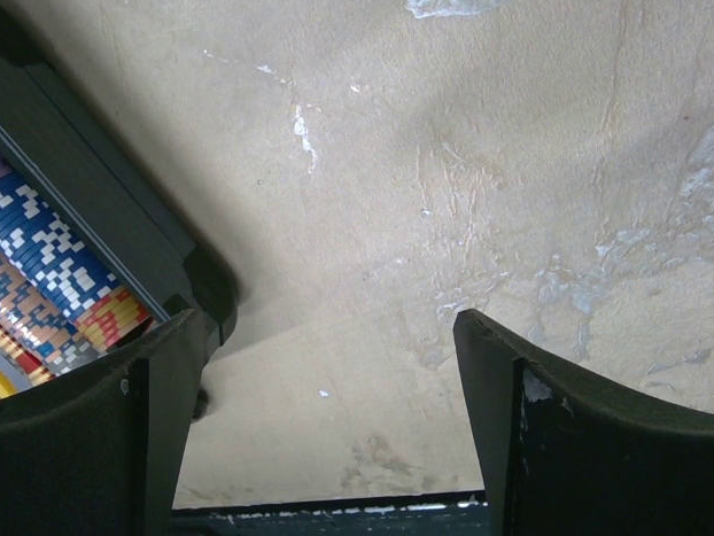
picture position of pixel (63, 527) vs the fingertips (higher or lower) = Lower
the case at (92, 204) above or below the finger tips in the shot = Above
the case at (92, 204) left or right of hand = Left
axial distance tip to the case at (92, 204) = 8 cm
